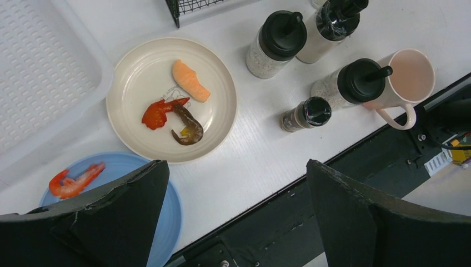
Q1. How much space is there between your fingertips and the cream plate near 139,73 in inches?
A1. 12.0 inches

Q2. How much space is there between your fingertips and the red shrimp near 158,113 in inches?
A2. 10.3 inches

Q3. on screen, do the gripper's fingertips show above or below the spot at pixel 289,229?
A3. above

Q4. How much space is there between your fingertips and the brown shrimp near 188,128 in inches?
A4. 10.0 inches

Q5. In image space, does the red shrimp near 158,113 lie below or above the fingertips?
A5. above

